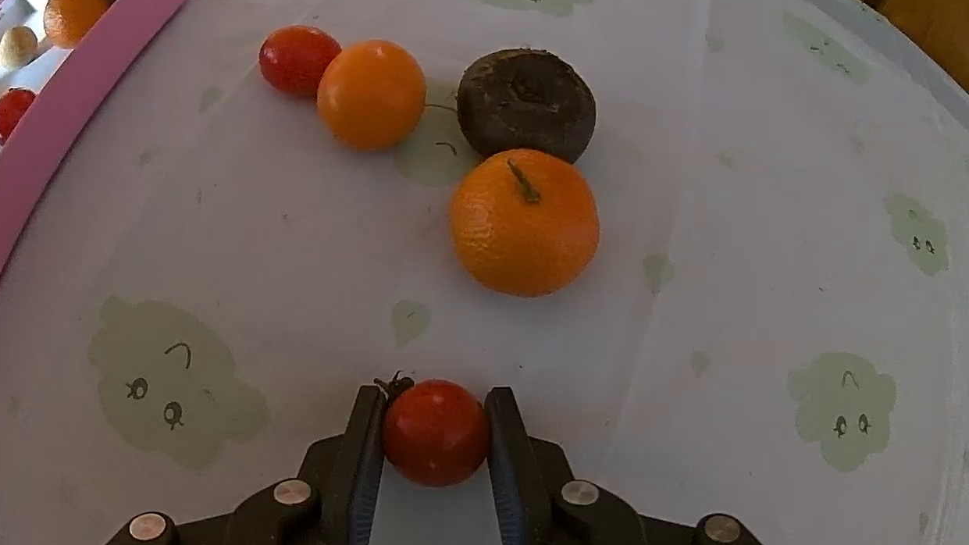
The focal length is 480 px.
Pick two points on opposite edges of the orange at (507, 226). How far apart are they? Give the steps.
Real size ≈ 3.8 cm
Edge pixels: (452, 236), (596, 210)
Size in pixels = √((596 - 452)² + (236 - 210)²) = 146 px
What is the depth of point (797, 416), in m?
0.12
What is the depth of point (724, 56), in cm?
18.1
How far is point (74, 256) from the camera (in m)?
0.14
